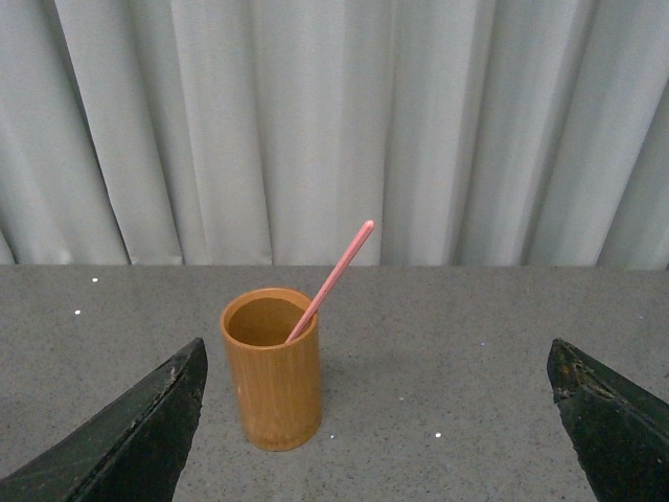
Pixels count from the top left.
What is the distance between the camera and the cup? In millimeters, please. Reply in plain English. 329 mm.
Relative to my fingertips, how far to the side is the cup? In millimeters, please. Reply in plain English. 55 mm to the left.
